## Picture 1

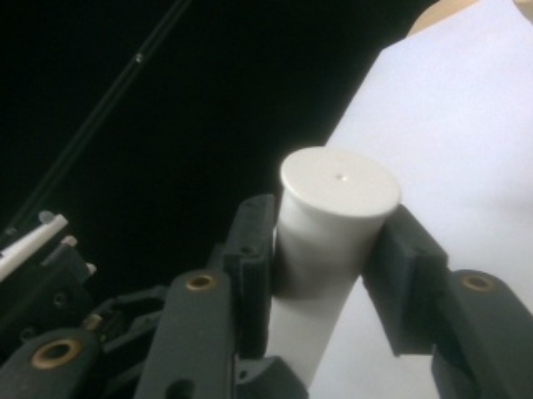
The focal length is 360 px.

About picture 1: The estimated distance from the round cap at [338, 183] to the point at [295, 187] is 1.1 cm.
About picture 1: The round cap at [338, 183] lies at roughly 8.5 cm from the camera.
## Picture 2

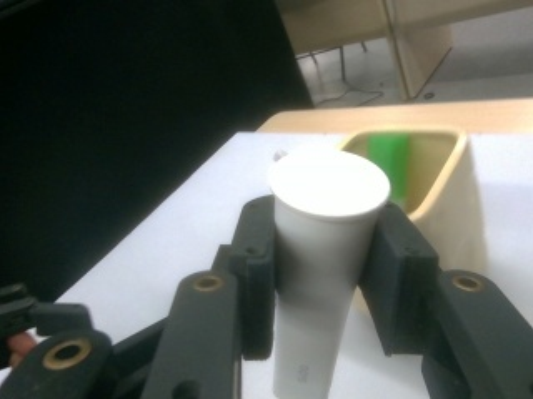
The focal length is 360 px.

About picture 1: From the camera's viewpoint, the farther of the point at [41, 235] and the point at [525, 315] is the point at [41, 235].
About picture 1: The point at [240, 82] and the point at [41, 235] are 97.1 cm apart.
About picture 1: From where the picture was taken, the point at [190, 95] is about 104.7 cm away.
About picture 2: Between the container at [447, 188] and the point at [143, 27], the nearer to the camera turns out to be the container at [447, 188].
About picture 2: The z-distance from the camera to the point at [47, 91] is 93.9 cm.
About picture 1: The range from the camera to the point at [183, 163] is 106.8 cm.
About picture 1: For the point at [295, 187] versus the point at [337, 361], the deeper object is the point at [337, 361].
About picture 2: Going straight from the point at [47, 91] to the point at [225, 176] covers 68.4 cm.
